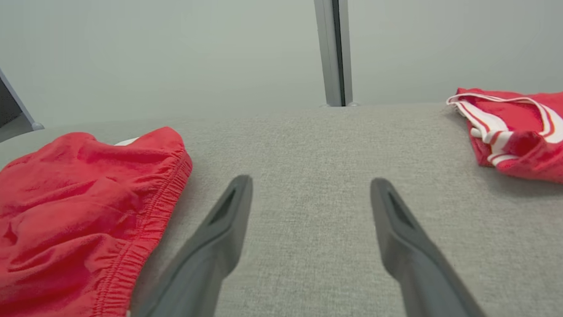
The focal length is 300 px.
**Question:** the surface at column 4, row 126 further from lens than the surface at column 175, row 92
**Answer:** yes

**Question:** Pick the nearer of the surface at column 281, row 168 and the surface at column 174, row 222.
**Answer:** The nearer to the camera, of the surface at column 281, row 168 and the surface at column 174, row 222, is the surface at column 174, row 222.

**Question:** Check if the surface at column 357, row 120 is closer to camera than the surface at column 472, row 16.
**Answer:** yes

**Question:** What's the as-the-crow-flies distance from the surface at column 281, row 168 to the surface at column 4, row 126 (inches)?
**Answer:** A straight line from the surface at column 281, row 168 to the surface at column 4, row 126 would be 93.9 inches long.

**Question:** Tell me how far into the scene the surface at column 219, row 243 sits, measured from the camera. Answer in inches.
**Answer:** The scene depth at the surface at column 219, row 243 is 3.2 inches.

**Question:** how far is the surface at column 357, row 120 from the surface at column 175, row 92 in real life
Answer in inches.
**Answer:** The surface at column 175, row 92 and the surface at column 357, row 120 are 24.3 inches apart.

